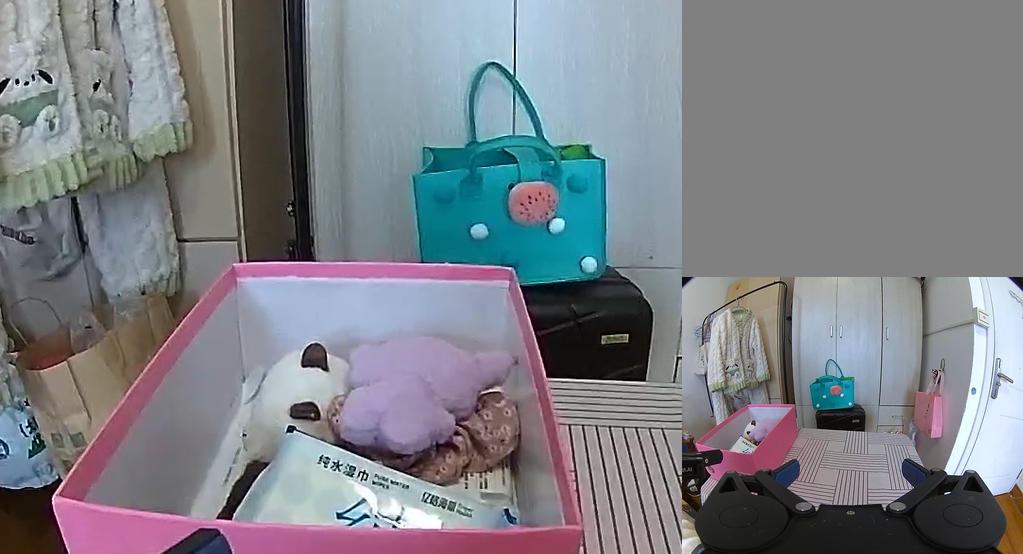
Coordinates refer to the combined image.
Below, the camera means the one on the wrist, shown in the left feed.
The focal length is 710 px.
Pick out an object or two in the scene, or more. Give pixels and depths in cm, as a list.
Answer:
- patterned cloth (496, 433): 39.8 cm
- black-and-white plush toy (293, 395): 42.0 cm
- purple plush (411, 395): 38.2 cm

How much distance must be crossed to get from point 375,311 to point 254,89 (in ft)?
3.29

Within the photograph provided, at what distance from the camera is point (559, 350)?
1.06 metres

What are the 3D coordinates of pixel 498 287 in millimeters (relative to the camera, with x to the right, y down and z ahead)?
(110, 6, 487)

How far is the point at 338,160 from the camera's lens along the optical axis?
1.24 m

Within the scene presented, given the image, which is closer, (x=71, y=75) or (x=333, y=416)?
(x=333, y=416)

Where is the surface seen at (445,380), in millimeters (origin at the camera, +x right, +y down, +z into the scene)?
(60, 59, 400)

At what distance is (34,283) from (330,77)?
0.81m

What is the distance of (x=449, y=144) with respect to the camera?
47.63 inches

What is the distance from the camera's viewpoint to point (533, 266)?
1.08 metres

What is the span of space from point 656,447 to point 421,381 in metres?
0.20

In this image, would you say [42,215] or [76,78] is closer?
[76,78]

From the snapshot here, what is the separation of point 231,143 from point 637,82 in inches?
29.89

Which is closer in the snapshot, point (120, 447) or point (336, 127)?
point (120, 447)

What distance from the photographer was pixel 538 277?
1089 millimetres

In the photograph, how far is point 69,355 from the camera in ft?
3.96

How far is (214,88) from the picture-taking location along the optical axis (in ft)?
4.34

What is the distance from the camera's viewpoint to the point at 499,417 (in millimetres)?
407
